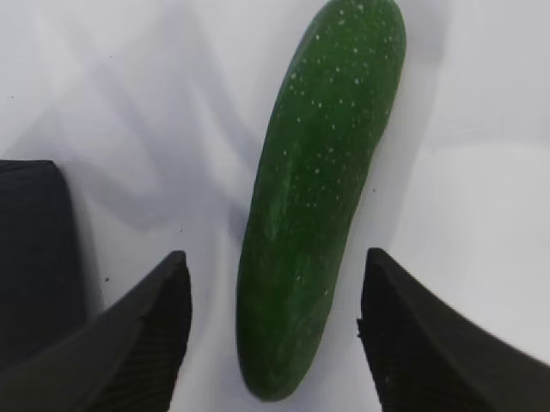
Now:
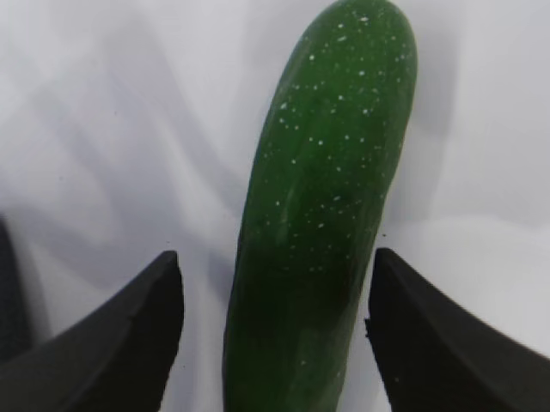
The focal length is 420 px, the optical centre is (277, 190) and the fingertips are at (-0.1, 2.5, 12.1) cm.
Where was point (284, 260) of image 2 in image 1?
[287, 197]
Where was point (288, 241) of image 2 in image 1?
[291, 182]
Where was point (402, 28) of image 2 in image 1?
[392, 15]
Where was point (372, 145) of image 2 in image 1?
[361, 109]
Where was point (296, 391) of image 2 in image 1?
[293, 300]
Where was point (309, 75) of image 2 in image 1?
[315, 51]
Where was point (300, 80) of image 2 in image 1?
[307, 55]
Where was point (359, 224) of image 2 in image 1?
[348, 172]
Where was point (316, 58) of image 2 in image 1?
[321, 38]
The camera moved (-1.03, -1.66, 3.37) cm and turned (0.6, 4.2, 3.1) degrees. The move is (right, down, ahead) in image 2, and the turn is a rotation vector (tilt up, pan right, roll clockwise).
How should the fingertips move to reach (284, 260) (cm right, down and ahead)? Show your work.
Same point in image 1: (287, 197)
Lens distortion: small
Corrected for the turn = (287, 197) rotated by (-0.6, -4.2, -3.1) degrees = (257, 202)
Shift in y = 202 - 260 = -58 px
Pixels from centre = 202 - 190 = 12 px
Depth = (focal length × move down - pixels from centre × move ahead) / shift = (420 × (-1.66) - 12 × 3.37) / (-58) = (-697.2 - 40.44) / (-58) = -737.64 / (-58) = 12.7 cm
Right of the camera = (x - centre x) × depth / focal length = (284 - 277) × 12.7 / 420 = 0.2 cm
Down from the camera = (y - centre y) × depth / focal length = (260 - 190) × 12.7 / 420 = 2.1 cm
From the fingertips = (right, down, depth) - fingertips = (0.2, 2.1, 12.7) - (-0.1, 2.5, 12.1) = (0.3, -0.4, 0.6) cm
Would the fingertips close on that exact spot? maybe
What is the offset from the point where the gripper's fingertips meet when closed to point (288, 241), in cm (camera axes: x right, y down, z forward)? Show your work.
Same point in image 1: (291, 182)
Lens distortion: small
Corrected for the turn = (291, 182) rotated by (-0.6, -4.2, -3.1) degrees = (260, 186)
Shift in y = 186 - 241 = -55 px
Pixels from centre = 186 - 190 = -4 px
Depth = (focal length × move down - pixels from centre × move ahead) / shift = (420 × (-1.66) - (-4) × 3.37) / (-55) = (-697.2 - (-13.48)) / (-55) = -683.72 / (-55) = 12.4 cm
Right of the camera = (x - centre x) × depth / focal length = (288 - 277) × 12.4 / 420 = 0.3 cm
Down from the camera = (y - centre y) × depth / focal length = (241 - 190) × 12.4 / 420 = 1.5 cm
From the fingertips = (right, down, depth) - fingertips = (0.3, 1.5, 12.4) - (-0.1, 2.5, 12.1) = (0.4, -1.0, 0.3) cm
Would the fingertips close on that exact spot? maybe
